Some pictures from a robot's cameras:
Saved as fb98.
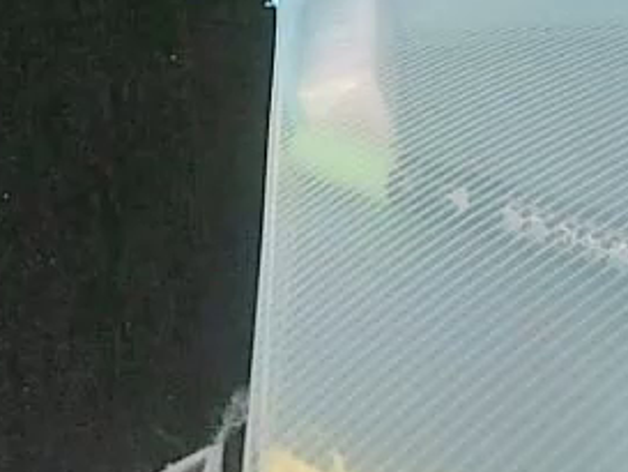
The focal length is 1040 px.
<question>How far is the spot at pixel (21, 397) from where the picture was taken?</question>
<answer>Approx. 252 millimetres.</answer>
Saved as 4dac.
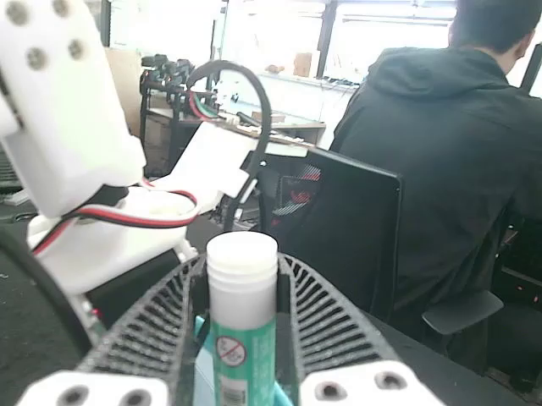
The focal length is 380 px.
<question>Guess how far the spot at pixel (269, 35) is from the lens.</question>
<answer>Approx. 2943 millimetres.</answer>
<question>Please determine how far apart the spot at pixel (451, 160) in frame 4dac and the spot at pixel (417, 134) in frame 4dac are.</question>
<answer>Approx. 72 millimetres.</answer>
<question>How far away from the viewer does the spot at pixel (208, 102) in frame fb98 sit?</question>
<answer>Approx. 249 millimetres.</answer>
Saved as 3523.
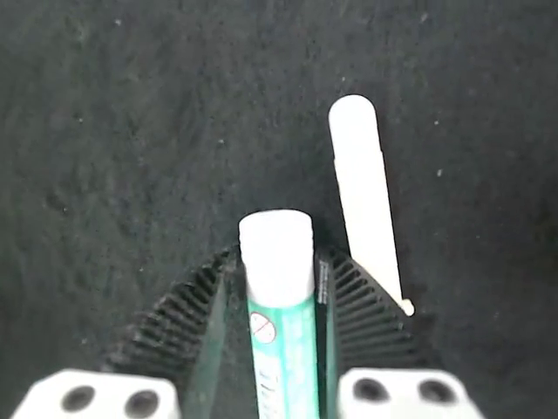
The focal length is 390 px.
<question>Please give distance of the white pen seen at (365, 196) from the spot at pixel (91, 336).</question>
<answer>Approx. 113 millimetres.</answer>
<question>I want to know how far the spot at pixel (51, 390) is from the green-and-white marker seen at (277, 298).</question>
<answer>Approx. 61 millimetres.</answer>
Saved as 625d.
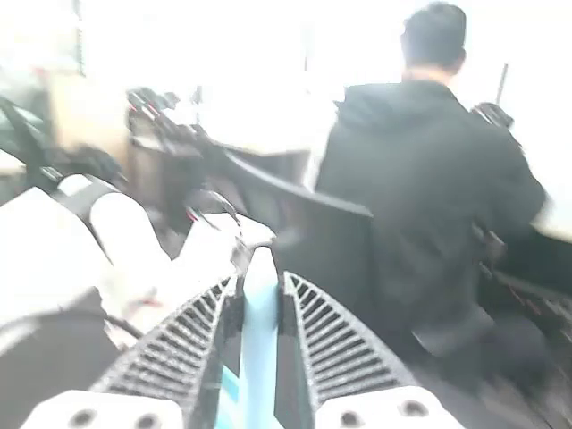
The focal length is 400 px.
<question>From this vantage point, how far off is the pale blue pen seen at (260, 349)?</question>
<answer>Approx. 131 millimetres.</answer>
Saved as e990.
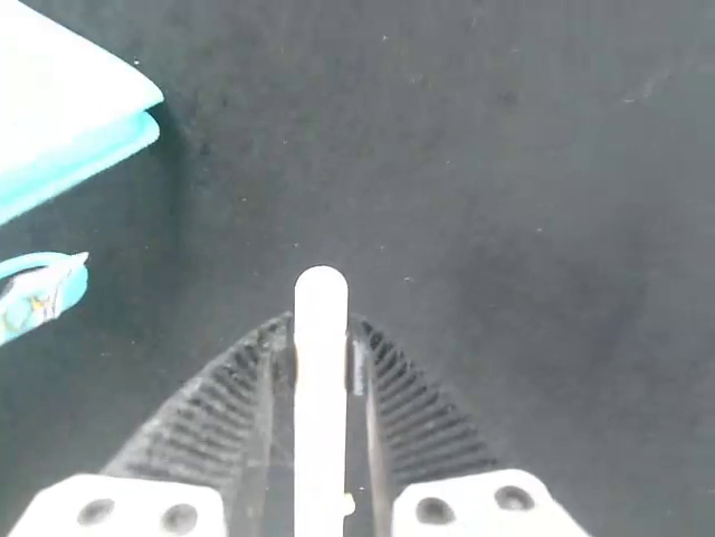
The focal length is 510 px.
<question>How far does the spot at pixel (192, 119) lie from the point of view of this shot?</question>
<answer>Approx. 237 millimetres.</answer>
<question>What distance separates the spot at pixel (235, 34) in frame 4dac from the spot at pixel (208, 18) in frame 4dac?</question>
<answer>Approx. 227 millimetres.</answer>
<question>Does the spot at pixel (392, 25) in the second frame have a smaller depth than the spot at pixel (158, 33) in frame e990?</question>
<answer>No.</answer>
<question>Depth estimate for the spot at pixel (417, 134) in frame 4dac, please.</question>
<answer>Approx. 646 millimetres.</answer>
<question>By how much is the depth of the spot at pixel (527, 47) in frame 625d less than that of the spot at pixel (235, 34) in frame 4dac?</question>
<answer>1179 millimetres.</answer>
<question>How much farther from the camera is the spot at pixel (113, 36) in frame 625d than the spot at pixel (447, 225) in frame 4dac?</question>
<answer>2133 millimetres.</answer>
